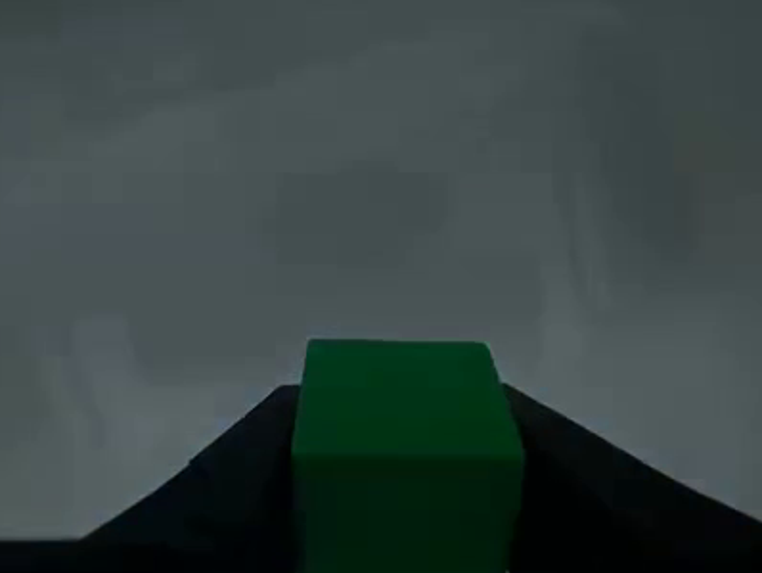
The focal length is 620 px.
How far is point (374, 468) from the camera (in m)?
0.079
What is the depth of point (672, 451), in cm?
15.1
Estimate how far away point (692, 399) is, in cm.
14.9
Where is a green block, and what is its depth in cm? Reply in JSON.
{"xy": [406, 453], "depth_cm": 7.8}
